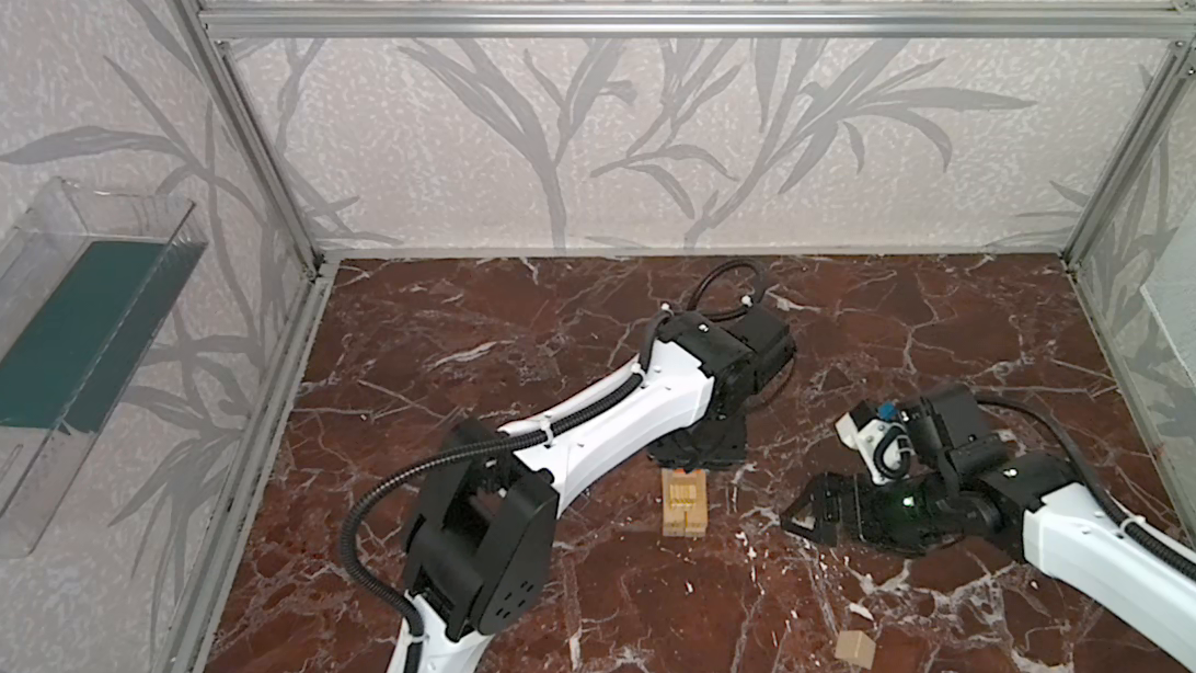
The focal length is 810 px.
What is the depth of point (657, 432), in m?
0.64
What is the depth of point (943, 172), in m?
1.19
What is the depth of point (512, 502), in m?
0.52
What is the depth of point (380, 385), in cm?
109.2
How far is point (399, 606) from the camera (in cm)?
55.2
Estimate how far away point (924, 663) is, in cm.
85.6
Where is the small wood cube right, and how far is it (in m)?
(855, 646), 0.850 m
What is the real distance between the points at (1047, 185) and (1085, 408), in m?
0.34
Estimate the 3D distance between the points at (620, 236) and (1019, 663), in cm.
78.3
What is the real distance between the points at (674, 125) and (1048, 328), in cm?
60.9
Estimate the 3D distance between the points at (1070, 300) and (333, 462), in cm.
105.4
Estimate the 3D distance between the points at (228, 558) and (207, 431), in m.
0.17
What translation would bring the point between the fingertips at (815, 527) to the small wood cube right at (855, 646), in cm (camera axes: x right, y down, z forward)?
4.4, 12.7, 0.7
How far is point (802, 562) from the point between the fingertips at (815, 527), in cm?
10.4
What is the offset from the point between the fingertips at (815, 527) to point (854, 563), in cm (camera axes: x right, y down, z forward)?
6.2, 6.3, 8.4
